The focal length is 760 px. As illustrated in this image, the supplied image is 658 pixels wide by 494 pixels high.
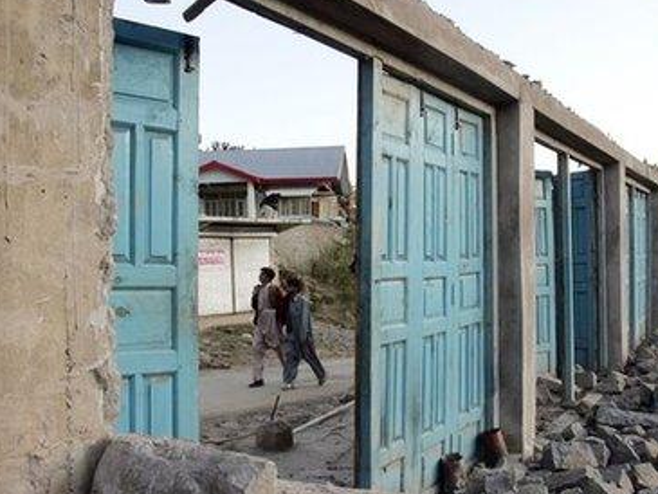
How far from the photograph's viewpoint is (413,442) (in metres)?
4.68

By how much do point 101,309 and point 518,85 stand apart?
13.5 feet

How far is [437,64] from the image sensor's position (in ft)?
15.6

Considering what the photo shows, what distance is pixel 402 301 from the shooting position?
4551 mm

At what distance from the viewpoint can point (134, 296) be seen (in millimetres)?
3162

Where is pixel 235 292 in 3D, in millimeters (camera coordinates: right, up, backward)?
(-2116, -1039, -17398)

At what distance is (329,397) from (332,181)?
20.2m

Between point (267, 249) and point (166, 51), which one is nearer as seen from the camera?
point (166, 51)

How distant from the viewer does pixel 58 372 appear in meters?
2.35

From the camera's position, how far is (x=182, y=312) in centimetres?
330

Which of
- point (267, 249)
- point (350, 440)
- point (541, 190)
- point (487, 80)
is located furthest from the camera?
point (267, 249)

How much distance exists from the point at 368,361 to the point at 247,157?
26.9 meters

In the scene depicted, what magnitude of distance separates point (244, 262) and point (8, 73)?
1557 centimetres

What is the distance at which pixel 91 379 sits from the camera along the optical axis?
2451 millimetres

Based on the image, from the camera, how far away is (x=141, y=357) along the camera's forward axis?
3.20 metres

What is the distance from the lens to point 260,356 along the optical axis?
987 centimetres

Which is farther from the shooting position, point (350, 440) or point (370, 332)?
point (350, 440)

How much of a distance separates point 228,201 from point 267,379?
1566cm

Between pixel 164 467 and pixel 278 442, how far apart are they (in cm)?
382

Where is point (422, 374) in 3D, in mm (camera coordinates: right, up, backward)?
(589, -796, -4794)

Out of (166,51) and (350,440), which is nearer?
(166,51)

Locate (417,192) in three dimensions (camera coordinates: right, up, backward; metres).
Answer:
(0.55, 0.34, -4.71)

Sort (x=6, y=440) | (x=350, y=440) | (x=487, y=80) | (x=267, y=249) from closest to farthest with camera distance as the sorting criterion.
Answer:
(x=6, y=440), (x=487, y=80), (x=350, y=440), (x=267, y=249)
